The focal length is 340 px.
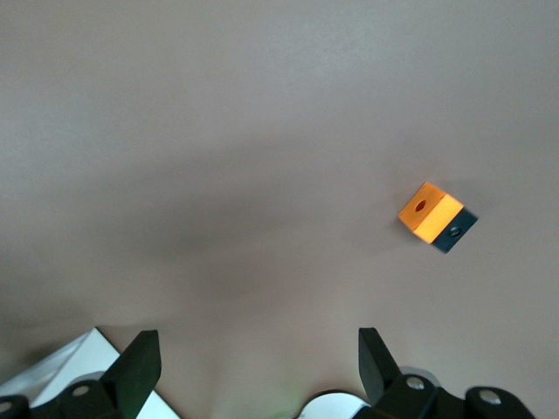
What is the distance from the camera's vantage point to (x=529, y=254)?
586 millimetres

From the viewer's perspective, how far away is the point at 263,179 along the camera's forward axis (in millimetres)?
542

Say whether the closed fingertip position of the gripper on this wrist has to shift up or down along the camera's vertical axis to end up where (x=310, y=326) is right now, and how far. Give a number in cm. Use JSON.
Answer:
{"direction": "down", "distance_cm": 15.6}

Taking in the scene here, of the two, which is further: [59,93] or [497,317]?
[497,317]

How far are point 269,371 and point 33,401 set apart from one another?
1.256 ft

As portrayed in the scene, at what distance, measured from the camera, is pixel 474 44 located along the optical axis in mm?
478

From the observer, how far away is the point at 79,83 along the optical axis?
1.622 feet

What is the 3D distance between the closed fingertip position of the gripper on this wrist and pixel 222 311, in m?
0.485

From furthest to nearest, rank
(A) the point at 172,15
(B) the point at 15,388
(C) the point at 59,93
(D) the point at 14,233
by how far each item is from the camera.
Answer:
(B) the point at 15,388, (D) the point at 14,233, (C) the point at 59,93, (A) the point at 172,15

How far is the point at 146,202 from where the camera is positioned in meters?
0.554

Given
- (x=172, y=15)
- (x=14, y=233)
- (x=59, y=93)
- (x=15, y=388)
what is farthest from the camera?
(x=15, y=388)

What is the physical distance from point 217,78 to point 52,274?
0.451 meters

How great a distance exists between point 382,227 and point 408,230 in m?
0.046

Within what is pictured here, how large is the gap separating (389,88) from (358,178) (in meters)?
0.141

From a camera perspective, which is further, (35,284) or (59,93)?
(35,284)

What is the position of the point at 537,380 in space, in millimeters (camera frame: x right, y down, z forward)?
(517, 342, 677)

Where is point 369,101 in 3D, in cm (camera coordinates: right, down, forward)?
(13.0, -16.3, 50.3)

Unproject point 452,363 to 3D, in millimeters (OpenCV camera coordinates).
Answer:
(339, 303, 663)

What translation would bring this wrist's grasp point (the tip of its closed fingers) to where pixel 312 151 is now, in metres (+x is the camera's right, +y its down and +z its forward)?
(0.059, -0.152, 0.364)

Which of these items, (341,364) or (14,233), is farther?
(341,364)

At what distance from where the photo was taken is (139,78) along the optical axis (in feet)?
1.616

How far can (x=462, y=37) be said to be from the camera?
1.558 ft

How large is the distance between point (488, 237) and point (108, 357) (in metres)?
0.711

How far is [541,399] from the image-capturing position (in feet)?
2.276

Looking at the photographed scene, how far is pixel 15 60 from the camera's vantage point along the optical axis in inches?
19.06

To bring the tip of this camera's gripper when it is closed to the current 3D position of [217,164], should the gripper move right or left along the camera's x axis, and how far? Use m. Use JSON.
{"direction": "left", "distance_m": 0.091}

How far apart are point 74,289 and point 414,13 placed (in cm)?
71.2
